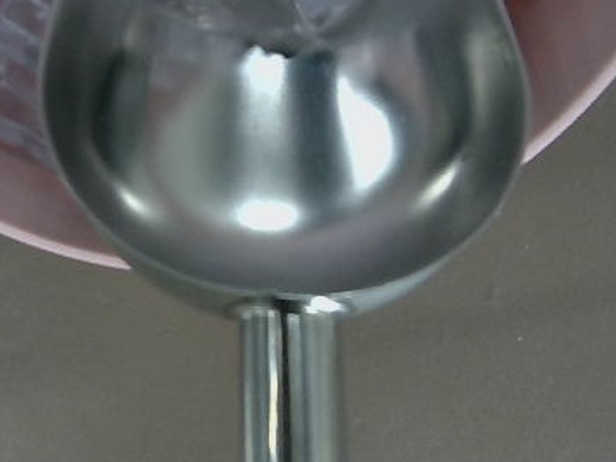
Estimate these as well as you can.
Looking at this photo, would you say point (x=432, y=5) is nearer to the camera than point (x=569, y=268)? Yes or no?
yes

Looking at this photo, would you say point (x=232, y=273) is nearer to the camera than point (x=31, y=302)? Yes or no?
yes

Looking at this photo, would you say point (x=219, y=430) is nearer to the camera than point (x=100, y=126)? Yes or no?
no

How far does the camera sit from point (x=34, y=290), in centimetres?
26.2 centimeters

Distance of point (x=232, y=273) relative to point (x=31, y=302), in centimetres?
15.1 centimeters

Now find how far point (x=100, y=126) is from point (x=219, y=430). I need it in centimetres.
15.8 centimeters

